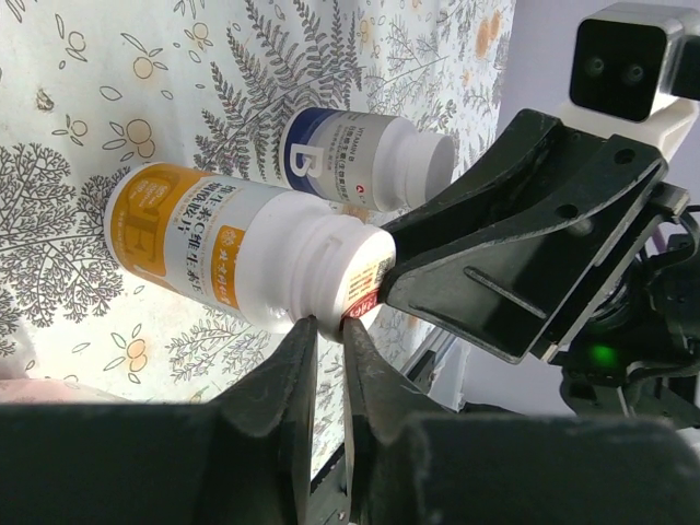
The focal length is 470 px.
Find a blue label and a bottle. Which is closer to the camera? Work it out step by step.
Blue label: at (313, 115), depth ≈ 25.7 cm
Bottle: at (243, 243), depth ≈ 14.8 cm
Comparison: 14.8 < 25.7
Answer: bottle
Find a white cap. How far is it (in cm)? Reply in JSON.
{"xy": [429, 153], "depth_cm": 22.5}
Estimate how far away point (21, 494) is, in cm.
3.0
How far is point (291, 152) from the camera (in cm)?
25.7
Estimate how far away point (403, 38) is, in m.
0.351
